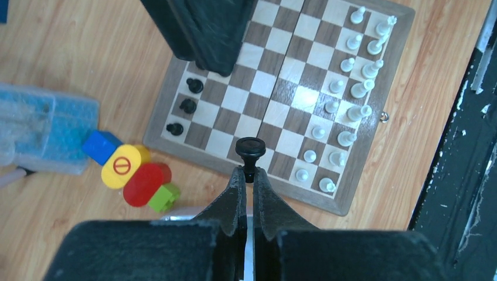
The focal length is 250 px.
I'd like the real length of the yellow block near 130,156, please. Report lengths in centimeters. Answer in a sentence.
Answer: Along its longest axis, the yellow block near 130,156 measures 6.8 cm.
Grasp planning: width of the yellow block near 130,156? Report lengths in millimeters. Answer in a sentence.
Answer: Measured across, the yellow block near 130,156 comes to 38 mm.
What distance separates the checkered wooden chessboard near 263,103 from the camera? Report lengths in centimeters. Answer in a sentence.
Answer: Seen from the camera, the checkered wooden chessboard near 263,103 lies at a depth of 33.3 cm.
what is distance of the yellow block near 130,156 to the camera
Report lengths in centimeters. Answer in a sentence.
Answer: Seen from the camera, the yellow block near 130,156 lies at a depth of 33.1 cm.
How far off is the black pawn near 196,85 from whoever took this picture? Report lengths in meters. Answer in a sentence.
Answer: In this image, the depth of the black pawn near 196,85 is roughly 0.324 m.
